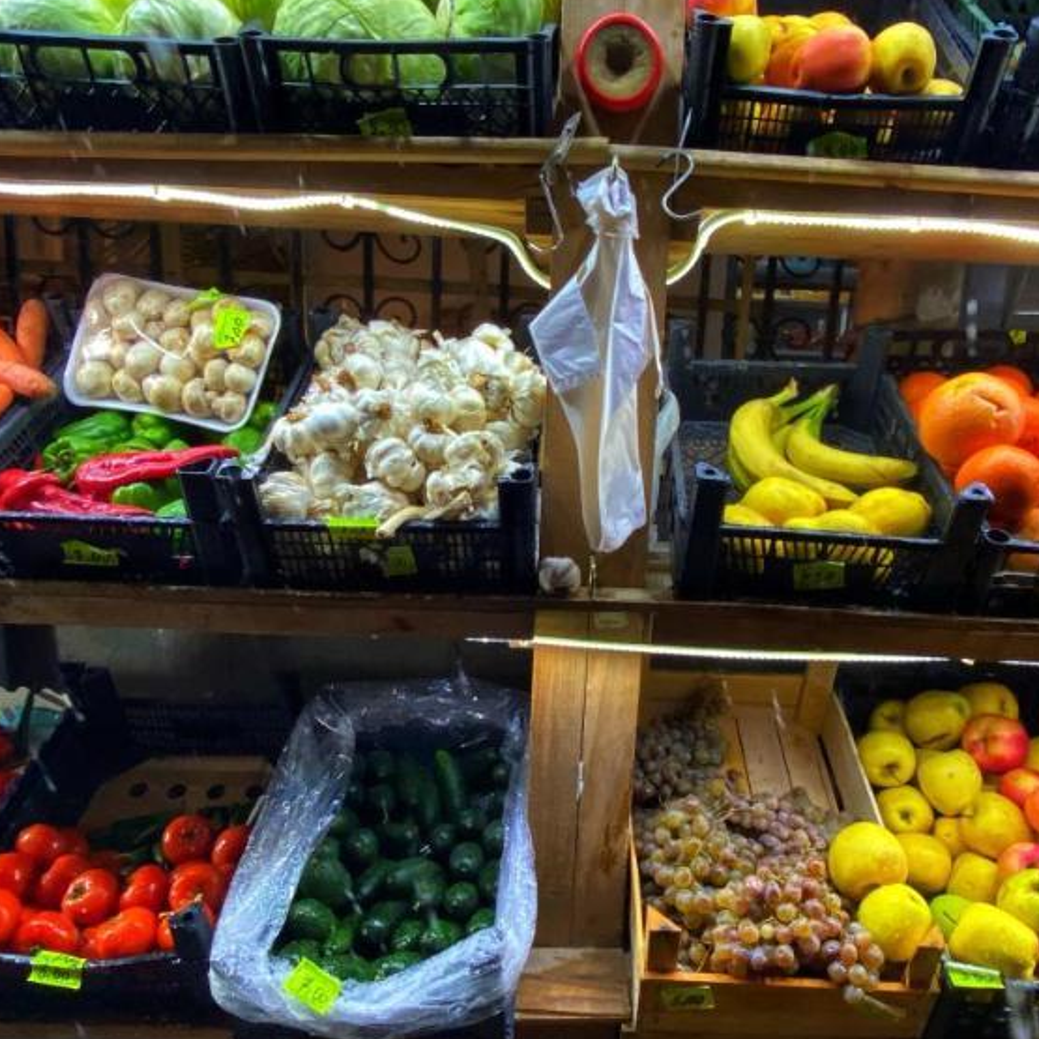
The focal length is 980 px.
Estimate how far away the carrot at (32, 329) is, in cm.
189.4
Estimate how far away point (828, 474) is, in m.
1.650
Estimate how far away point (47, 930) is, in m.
1.673
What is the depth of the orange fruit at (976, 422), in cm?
155.2
